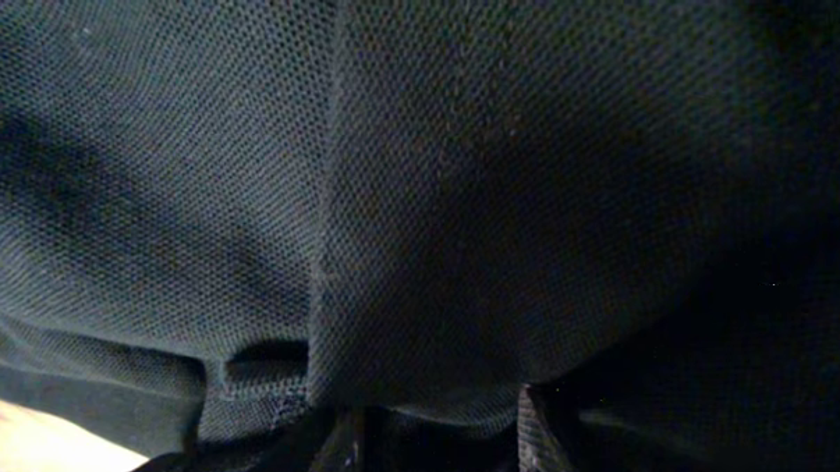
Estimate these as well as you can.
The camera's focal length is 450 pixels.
Question: Distance and direction, both horizontal and vertical, from the gripper's aim to the garment at (443, 251)?
Answer: right: 1 mm; up: 39 mm

Question: Checking: how far is the garment at (443, 251) from my camera right now?
Answer: 77 mm

